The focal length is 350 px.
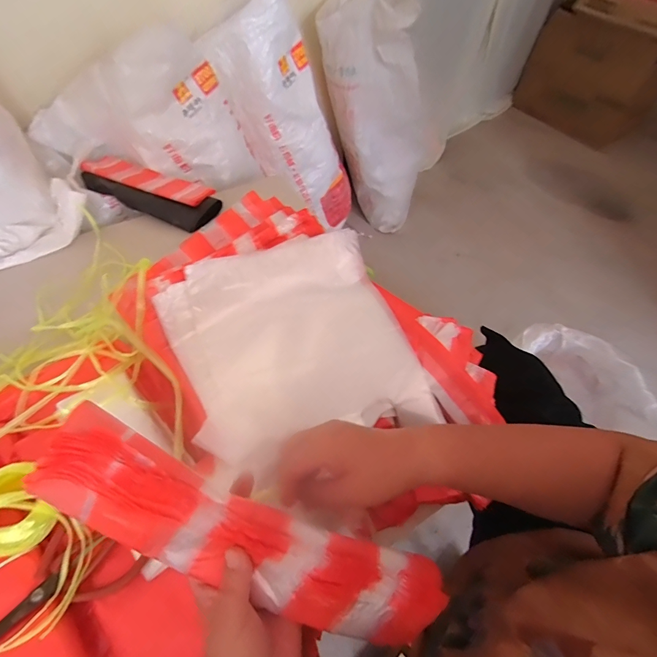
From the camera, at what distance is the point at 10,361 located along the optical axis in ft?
1.821

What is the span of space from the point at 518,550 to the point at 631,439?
0.229 metres

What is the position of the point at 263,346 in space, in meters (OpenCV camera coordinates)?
(-0.090, 0.025, 0.487)

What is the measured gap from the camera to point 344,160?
1.297m

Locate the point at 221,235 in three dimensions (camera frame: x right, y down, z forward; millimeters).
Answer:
(-189, -165, 621)

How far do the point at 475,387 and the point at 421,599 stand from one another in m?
0.306

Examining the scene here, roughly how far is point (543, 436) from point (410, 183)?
4.065 ft

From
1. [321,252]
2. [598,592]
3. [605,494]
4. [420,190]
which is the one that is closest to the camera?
[598,592]

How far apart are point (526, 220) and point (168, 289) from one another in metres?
1.380

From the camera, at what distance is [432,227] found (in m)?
1.471

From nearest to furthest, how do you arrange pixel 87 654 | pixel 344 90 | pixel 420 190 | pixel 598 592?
pixel 598 592, pixel 87 654, pixel 344 90, pixel 420 190

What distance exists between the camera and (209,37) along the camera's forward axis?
0.786m

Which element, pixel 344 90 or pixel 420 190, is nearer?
pixel 344 90

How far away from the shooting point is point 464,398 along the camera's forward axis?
1.616ft

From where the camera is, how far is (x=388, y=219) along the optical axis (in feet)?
4.313

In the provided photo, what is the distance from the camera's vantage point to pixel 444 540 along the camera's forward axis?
807 millimetres

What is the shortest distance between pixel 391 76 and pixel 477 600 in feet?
3.886

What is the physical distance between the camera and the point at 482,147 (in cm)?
155.6

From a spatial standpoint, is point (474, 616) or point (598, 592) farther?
point (474, 616)

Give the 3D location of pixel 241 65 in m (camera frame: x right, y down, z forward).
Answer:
(-0.205, -0.620, 0.828)

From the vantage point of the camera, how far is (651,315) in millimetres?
1105

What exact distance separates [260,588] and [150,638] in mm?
244

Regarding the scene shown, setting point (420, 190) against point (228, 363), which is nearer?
point (228, 363)
